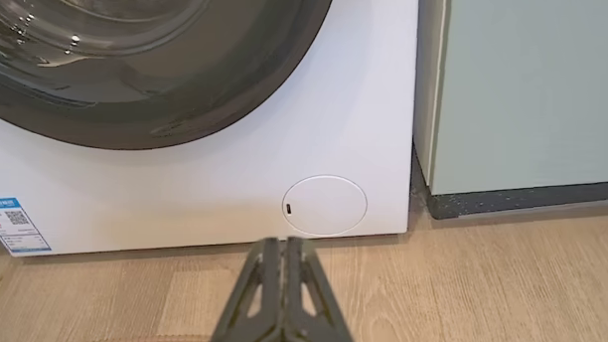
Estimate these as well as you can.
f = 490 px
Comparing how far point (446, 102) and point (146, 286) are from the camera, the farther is point (146, 286).
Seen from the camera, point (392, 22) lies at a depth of 19.7 in.
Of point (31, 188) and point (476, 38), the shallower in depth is point (476, 38).
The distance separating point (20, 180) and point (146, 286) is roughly 8.9 in.
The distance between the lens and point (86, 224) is 26.8 in.
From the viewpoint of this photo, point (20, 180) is 24.7 in away.
